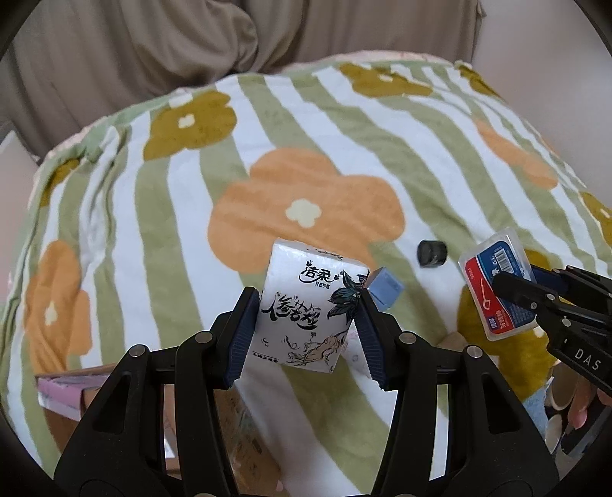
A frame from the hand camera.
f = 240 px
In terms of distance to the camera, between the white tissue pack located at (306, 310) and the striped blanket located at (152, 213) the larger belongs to the striped blanket.
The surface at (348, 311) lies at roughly 0.106 meters from the camera.
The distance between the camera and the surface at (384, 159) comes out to 0.363 meters.
